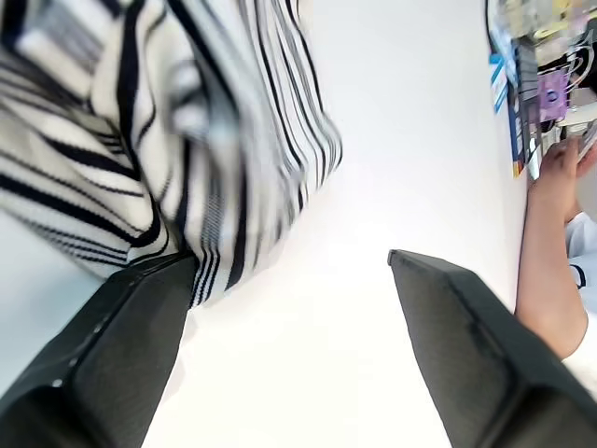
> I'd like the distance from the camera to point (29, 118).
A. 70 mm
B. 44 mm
A
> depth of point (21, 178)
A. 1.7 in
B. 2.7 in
B
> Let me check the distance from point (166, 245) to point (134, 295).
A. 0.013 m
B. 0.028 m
B
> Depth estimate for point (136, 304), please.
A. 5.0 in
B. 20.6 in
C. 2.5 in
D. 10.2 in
C
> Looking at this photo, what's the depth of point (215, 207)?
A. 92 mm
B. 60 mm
A
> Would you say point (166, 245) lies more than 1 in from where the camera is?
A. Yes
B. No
A
